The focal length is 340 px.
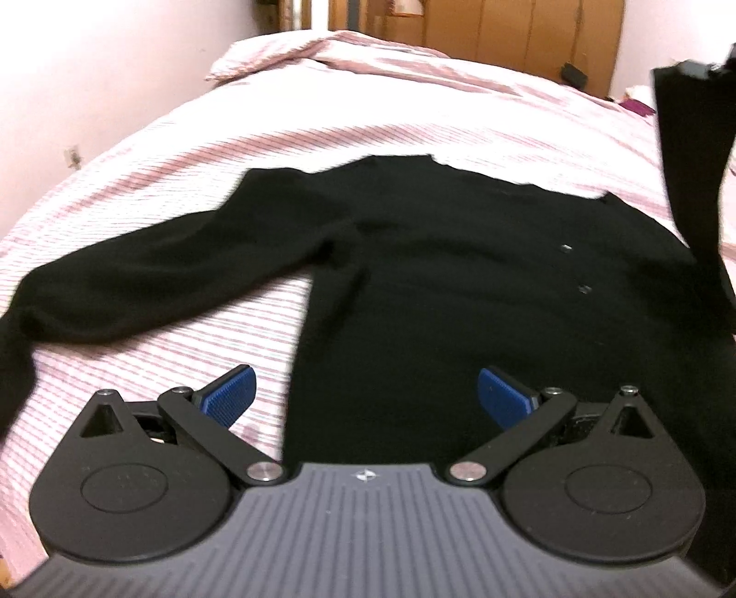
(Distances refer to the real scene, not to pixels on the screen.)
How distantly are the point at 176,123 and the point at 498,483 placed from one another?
0.687 metres

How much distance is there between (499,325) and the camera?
0.692 ft

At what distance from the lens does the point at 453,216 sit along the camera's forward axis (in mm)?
300

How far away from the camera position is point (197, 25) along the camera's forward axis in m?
1.609

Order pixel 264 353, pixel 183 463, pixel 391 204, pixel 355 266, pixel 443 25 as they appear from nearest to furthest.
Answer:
pixel 183 463 < pixel 264 353 < pixel 355 266 < pixel 391 204 < pixel 443 25

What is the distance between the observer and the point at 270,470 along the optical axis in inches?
2.38

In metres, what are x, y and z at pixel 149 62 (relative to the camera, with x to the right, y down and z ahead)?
(-1.278, -1.314, 1.348)

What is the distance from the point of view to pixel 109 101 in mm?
1177

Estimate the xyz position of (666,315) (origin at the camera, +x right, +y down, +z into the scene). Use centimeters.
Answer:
(26.5, 2.2, 22.3)

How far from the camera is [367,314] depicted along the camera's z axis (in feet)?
0.700

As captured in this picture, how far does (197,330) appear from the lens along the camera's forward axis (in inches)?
7.89

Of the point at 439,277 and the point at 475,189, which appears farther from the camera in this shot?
the point at 475,189

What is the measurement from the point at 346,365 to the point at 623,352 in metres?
0.193

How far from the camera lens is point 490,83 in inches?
32.12

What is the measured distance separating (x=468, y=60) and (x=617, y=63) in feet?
4.548

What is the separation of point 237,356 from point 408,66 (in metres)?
0.956

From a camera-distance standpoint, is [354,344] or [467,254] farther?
[467,254]

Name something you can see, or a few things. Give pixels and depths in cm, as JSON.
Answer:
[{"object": "black buttoned cardigan", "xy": [436, 285], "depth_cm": 23.5}, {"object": "pink striped bed", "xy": [322, 133], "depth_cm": 39.9}]
